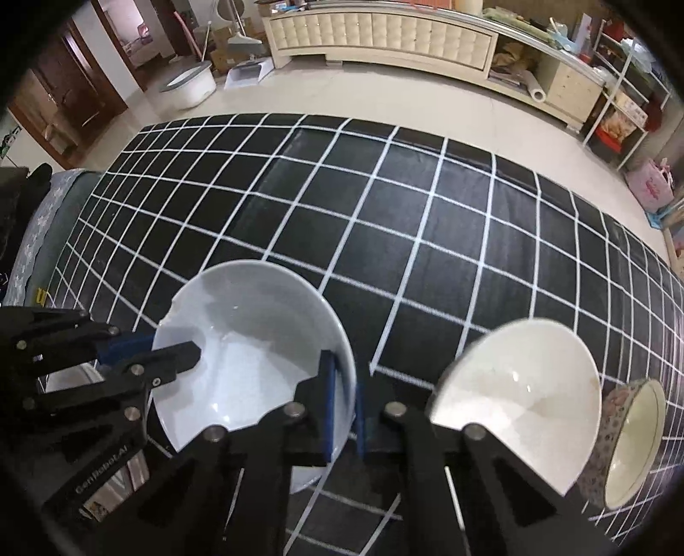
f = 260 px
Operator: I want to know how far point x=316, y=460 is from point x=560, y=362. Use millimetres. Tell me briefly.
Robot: Straight-line distance, point x=316, y=460 to point x=560, y=362: 135 millimetres.
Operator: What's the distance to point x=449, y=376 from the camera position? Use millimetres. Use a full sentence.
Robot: From the lens, point x=449, y=376 is about 101 millimetres away.
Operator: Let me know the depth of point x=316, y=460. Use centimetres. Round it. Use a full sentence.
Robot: In camera coordinates, point x=316, y=460 has a depth of 7 centimetres.
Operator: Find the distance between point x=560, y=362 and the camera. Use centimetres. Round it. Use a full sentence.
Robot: Point x=560, y=362 is at a depth of 10 centimetres.
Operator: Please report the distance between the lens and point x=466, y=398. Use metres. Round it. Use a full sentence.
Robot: Measured from the camera, point x=466, y=398 is 0.14 metres away.
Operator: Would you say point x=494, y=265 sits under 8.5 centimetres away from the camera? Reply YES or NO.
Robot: NO.
